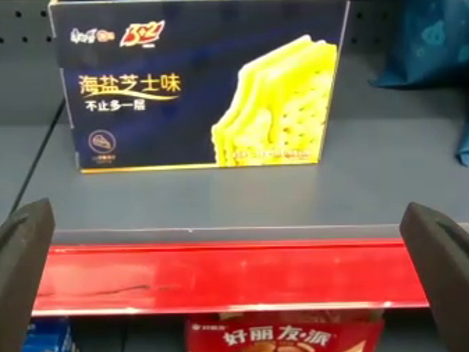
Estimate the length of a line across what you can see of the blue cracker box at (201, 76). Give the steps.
Actual span: about 16.7 cm
Edge pixels: (62, 82), (336, 72)
Span in pixels = sqrt((336 - 62)^2 + (82 - 72)^2) = 274 px
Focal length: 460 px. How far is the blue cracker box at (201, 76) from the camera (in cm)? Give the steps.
Distance = focal length * actual span / span in pixels = 460 * 16.7 / 274 = 28.0 cm
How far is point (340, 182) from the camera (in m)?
0.301
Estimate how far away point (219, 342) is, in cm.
62.4
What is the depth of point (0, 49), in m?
0.501
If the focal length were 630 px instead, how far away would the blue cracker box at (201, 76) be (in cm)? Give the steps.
Distance = focal length * actual span / span in pixels = 630 * 16.7 / 274 = 38.4 cm
